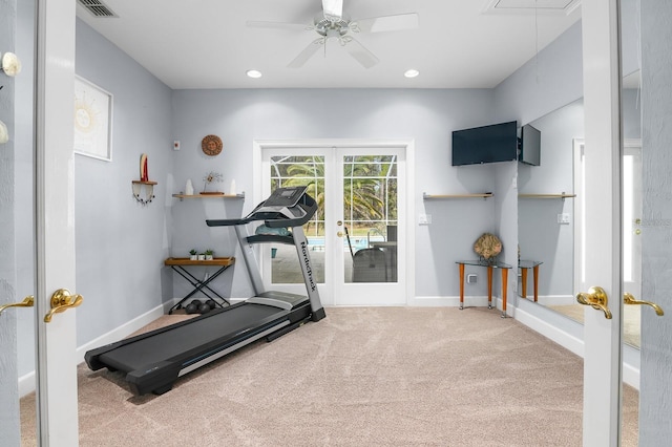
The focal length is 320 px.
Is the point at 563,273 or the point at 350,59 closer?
the point at 563,273

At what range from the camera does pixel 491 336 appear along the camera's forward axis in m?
3.09

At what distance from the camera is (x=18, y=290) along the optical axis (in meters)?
0.88

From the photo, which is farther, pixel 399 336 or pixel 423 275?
pixel 423 275

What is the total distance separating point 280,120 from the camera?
4.02 m

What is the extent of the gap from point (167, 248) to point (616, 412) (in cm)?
421

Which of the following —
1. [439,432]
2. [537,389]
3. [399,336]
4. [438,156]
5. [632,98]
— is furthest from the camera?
[438,156]

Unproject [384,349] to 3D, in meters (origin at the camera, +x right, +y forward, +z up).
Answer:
(0.43, 2.80, -1.11)

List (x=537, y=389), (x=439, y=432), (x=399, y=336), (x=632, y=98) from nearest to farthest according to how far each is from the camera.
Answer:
(x=632, y=98), (x=439, y=432), (x=537, y=389), (x=399, y=336)

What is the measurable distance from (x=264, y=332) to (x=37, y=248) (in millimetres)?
2245

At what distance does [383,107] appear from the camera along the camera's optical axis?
4.04 meters

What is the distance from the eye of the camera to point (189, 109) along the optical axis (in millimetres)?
4020

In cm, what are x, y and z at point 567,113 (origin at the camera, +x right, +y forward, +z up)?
(202, 277, 96)

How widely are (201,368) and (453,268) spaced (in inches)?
121

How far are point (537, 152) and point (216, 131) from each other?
3.65 meters

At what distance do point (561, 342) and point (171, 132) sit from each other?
481 cm

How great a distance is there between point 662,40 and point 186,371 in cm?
285

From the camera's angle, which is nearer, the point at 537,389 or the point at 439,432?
the point at 439,432

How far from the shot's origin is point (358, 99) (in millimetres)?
4031

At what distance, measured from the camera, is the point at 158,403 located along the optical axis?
201 centimetres

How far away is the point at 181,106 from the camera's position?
402 cm

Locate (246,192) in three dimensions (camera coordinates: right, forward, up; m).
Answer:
(-1.14, 4.03, 0.39)

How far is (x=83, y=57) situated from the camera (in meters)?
2.64
